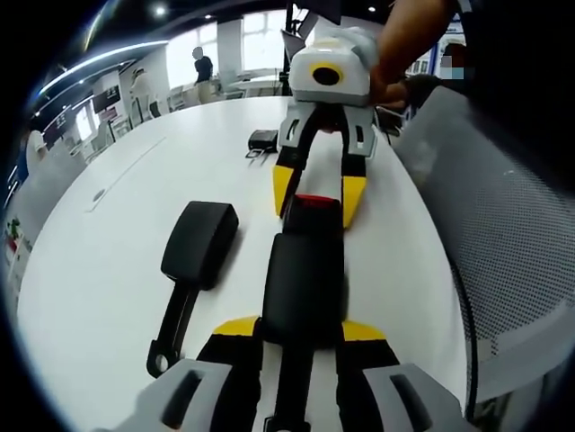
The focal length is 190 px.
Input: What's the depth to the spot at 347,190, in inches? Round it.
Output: 7 in
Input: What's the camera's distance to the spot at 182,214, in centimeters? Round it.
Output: 15 cm
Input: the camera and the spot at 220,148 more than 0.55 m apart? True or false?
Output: false
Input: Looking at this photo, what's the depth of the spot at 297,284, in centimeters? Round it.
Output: 11 cm
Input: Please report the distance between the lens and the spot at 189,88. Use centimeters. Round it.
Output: 302 cm
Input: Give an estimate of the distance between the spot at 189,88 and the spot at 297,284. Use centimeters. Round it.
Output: 507 cm
